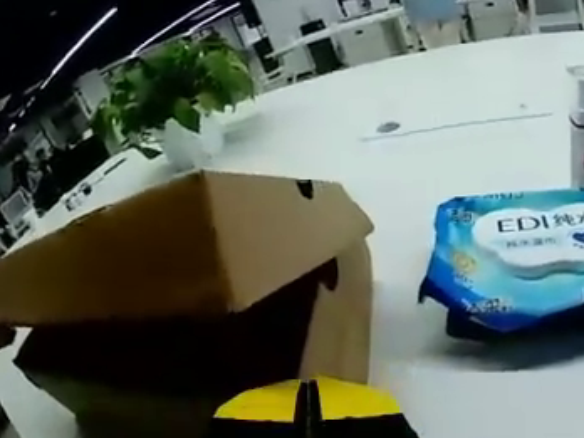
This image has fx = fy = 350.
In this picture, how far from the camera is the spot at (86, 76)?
504.2 centimeters
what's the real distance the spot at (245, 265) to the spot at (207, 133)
72.6 centimeters
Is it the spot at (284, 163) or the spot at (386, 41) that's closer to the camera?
The spot at (284, 163)
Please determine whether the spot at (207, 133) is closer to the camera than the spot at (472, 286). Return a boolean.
False
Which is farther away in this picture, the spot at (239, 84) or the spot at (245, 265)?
The spot at (239, 84)
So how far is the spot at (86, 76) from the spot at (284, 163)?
620.9 centimeters
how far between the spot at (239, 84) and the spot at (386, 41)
260.5 centimeters
